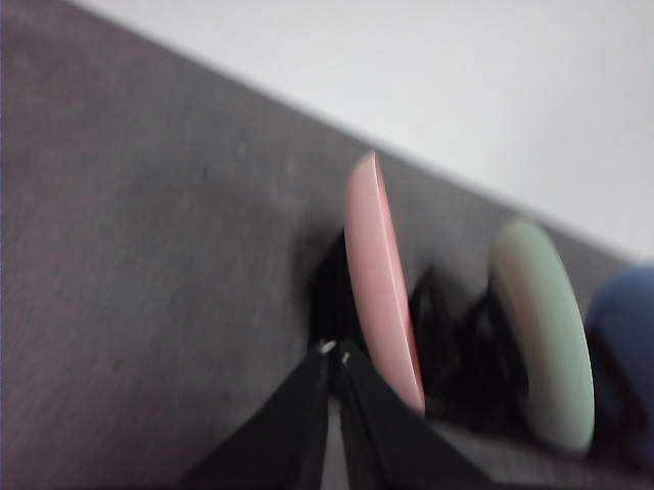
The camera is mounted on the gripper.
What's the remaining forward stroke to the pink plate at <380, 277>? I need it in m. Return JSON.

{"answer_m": 0.133}

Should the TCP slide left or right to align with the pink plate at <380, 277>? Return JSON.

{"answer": "right"}

